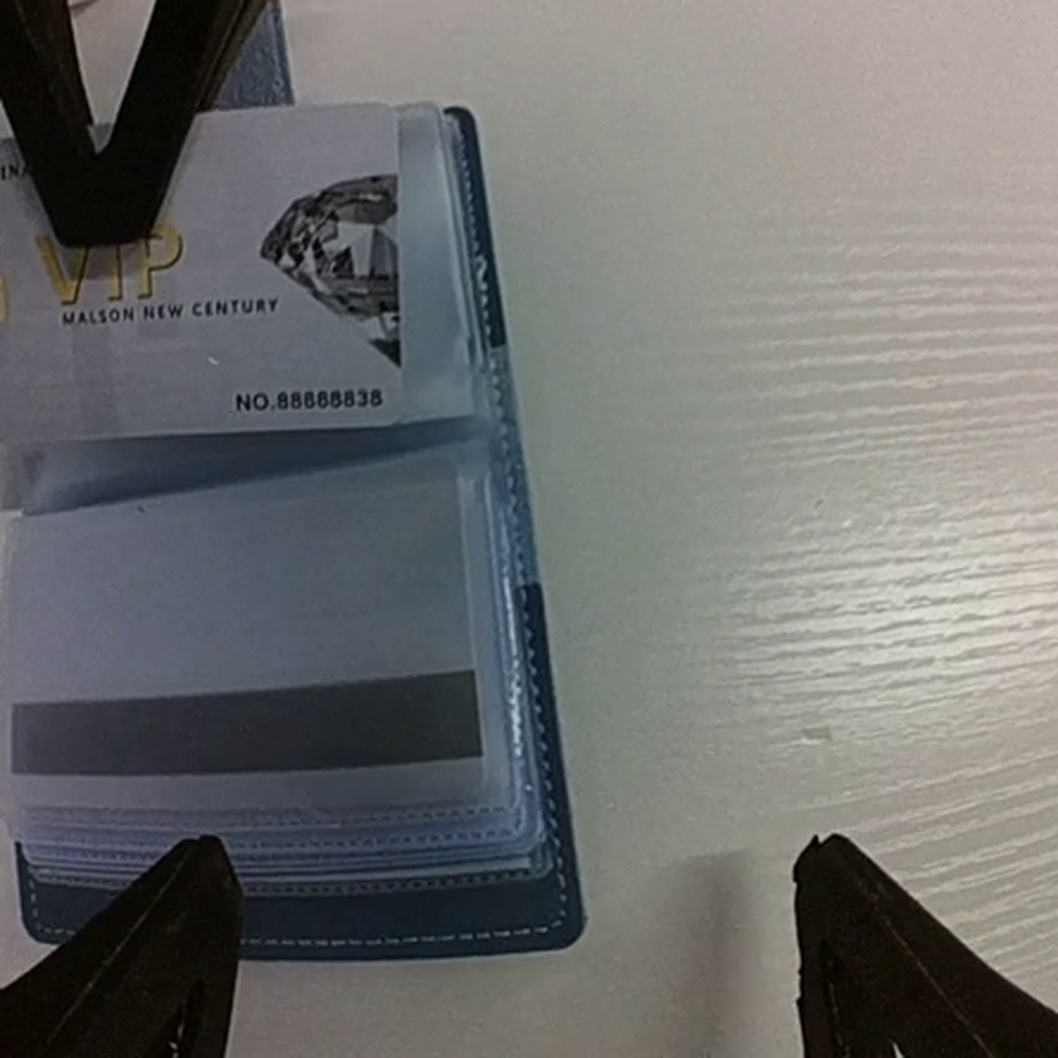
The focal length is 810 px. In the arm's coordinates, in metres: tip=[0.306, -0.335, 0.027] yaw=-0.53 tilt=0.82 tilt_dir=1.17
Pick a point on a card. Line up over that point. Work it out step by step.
Card: pixel (253, 319)
Spot straight below the gripper: (531, 873)
Gap right in the picture ~ -0.040 m
Gap up in the picture ~ 0.083 m
Picture right, in the arm's axes = (cos(yaw), sin(yaw)) = (cos(-0.53), sin(-0.53)) = (0.863, -0.506)
Picture up, in the arm's axes = (-sin(yaw), cos(yaw)) = (0.506, 0.863)
Move = gap right * picture right + gap up * picture up = -0.040 * (0.863, -0.506) + 0.083 * (0.506, 0.863) = (0.007, 0.092) m
Goal = tip + move = (0.306, -0.335) + (0.007, 0.092) = (0.313, -0.243) m
Distance to move = sqrt(0.007**2 + 0.092**2) = 0.092 m
Lined up already (within 0.02 m)? 0.092 >= 0.02, so no
